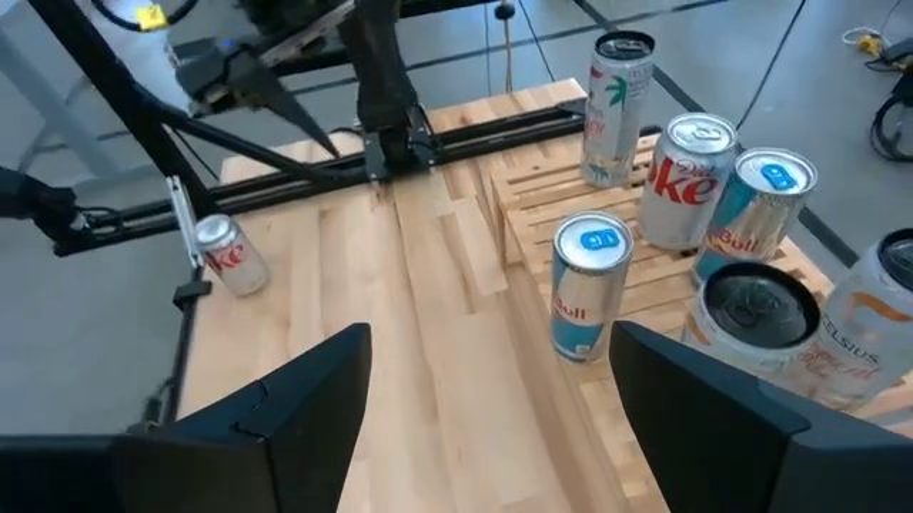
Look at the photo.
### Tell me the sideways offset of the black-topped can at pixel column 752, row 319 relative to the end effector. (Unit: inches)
Something like 5.7in right.

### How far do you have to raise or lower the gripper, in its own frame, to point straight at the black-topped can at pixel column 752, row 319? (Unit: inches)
It's 2.2in down in the gripper's frame.

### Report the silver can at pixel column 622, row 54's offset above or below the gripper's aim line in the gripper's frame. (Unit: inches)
Move 3.3in up.

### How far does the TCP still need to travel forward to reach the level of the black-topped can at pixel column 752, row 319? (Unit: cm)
The black-topped can at pixel column 752, row 319: 11.7cm.

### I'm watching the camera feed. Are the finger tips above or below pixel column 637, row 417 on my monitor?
In the image, the finger tips are above pixel column 637, row 417.

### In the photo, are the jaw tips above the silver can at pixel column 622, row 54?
No.

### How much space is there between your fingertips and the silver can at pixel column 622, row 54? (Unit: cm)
About 40.0cm.

